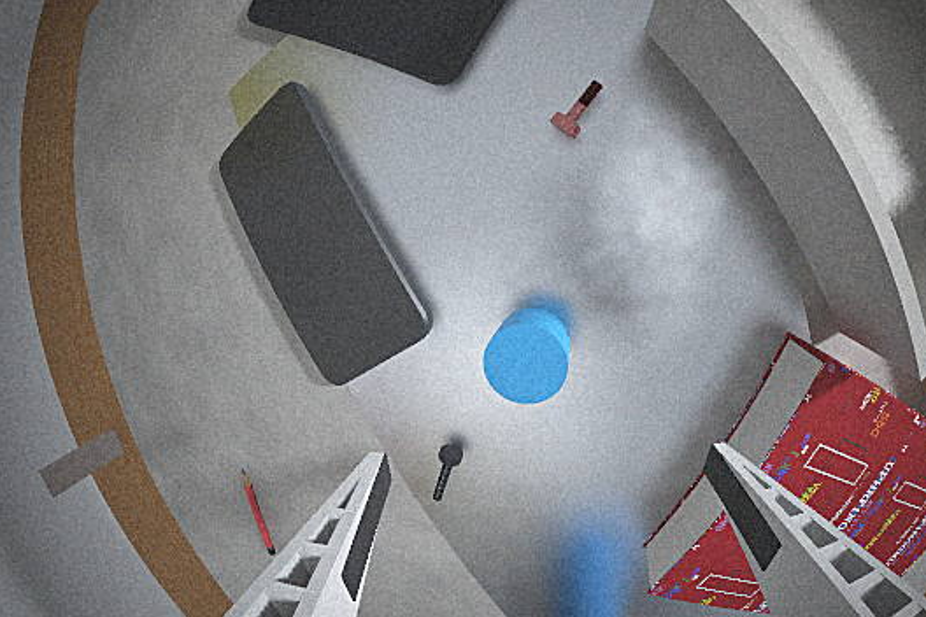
<question>Determine the axial distance between the fingertips and the bolt at (449,458). Tell me briefly.</question>
<answer>The approach depth from the fingertips to the bolt at (449,458) is about 7.5 cm.</answer>
<question>Left or right: where is the bolt at (576,111) relative to the jaws? Tell me briefly.</question>
<answer>The bolt at (576,111) is positioned to the gripper's right.</answer>
<question>Gripper needs to go left or right to reach the phone at (320,241)? Tell me briefly.</question>
<answer>The side of the gripper that the phone at (320,241) is on is the left.</answer>
